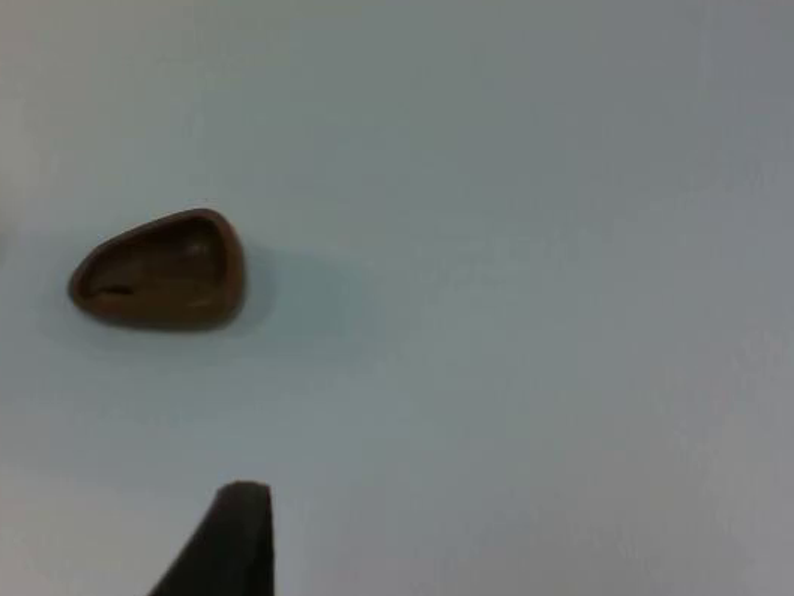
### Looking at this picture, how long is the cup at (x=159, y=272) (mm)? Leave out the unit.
93

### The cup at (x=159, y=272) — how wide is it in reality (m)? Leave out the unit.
0.063

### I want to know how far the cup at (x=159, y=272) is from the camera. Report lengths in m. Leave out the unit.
0.506

